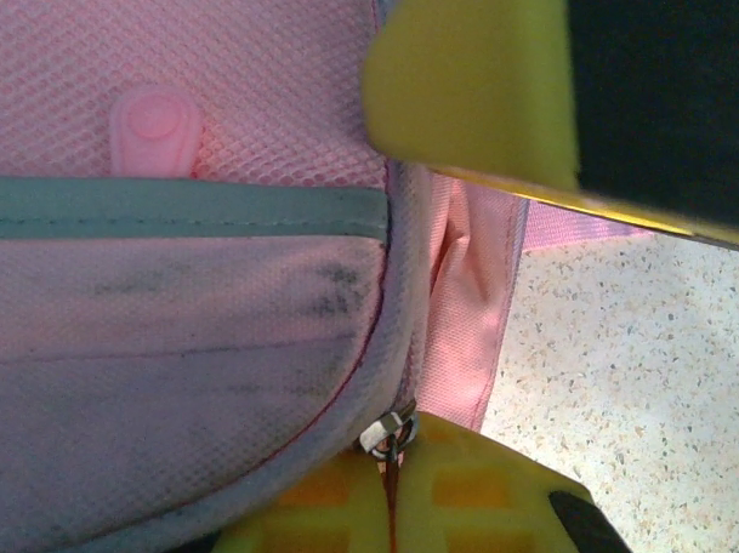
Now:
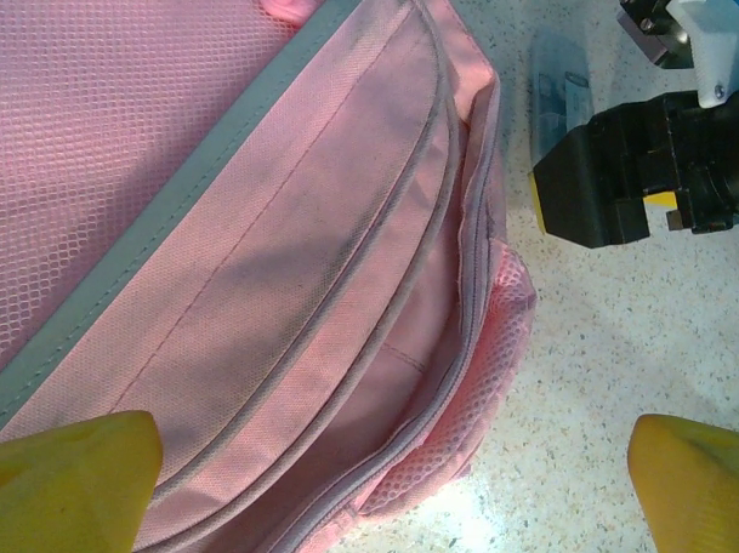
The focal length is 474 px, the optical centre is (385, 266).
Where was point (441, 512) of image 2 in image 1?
hidden
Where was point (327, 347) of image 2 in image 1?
hidden
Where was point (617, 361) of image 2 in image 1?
[711, 351]
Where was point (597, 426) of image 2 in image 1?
[681, 429]
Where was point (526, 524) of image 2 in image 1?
hidden
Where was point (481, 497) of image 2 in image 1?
hidden
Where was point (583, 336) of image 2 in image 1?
[671, 316]
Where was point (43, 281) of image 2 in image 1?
out of view
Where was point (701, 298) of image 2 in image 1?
out of view
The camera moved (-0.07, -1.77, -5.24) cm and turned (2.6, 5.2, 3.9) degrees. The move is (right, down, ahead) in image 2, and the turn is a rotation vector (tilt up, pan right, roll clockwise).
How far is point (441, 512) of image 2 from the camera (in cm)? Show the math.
In image 1: hidden, so can't triangulate
Depth ≈ 24.7 cm
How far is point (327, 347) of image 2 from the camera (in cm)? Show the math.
In image 1: hidden, so can't triangulate
Depth ≈ 16.3 cm
